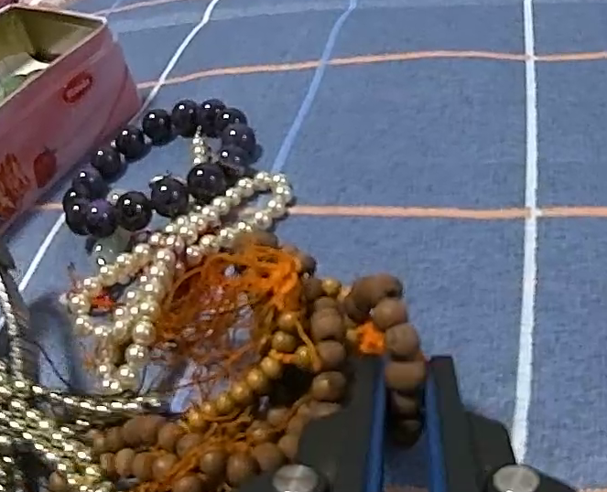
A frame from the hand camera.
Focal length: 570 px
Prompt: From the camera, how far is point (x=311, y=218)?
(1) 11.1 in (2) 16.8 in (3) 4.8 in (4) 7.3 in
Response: (4)

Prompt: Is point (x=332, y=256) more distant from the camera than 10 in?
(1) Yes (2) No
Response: (2)

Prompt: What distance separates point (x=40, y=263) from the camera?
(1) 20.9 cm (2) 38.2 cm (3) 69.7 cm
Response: (1)

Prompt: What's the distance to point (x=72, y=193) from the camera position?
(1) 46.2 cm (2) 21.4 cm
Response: (2)

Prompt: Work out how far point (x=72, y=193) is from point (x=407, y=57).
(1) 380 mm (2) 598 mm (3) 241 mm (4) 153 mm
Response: (4)

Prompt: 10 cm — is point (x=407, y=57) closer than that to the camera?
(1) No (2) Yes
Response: (1)

